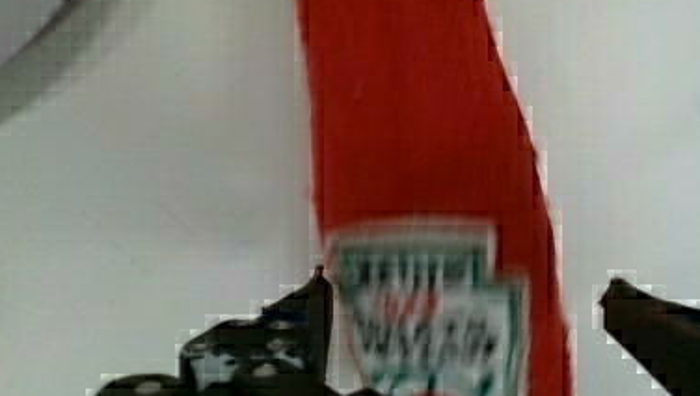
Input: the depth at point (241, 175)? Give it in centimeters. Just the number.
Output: 19.5
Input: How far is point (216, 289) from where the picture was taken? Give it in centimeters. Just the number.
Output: 19.5
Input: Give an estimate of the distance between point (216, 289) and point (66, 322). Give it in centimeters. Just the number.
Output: 5.1
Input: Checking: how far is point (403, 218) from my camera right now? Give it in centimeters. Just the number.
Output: 17.0
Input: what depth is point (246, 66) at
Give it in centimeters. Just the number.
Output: 19.2
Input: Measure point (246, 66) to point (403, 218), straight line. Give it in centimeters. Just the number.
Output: 7.4
